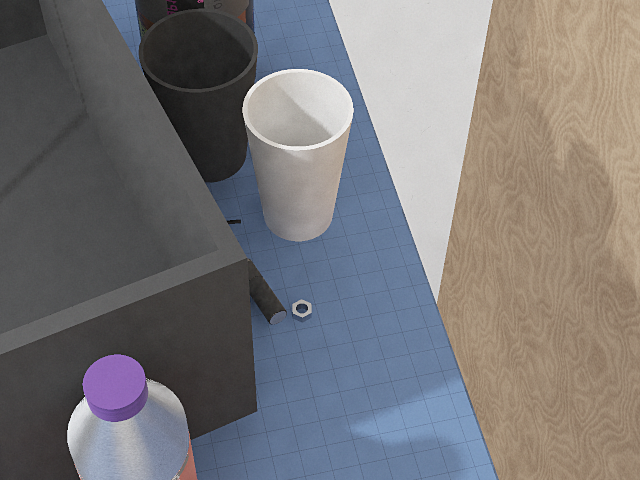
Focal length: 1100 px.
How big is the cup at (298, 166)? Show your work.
Physical size ≈ 12.4 cm
Edges: (298, 69), (298, 240)
Apparent size = 240 − 69 = 171 px
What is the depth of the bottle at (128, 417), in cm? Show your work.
Physical size ≈ 5.8 cm
Edges: (71, 417), (185, 417)
Apparent size = 185 − 71 = 114 px
Distance from the camera = focal length × physical size ÷ apparent size = 1100 × 5.8 ÷ 114 = 56.0 cm
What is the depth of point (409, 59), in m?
2.007
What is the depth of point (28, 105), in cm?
85.5
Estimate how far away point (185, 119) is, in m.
0.749
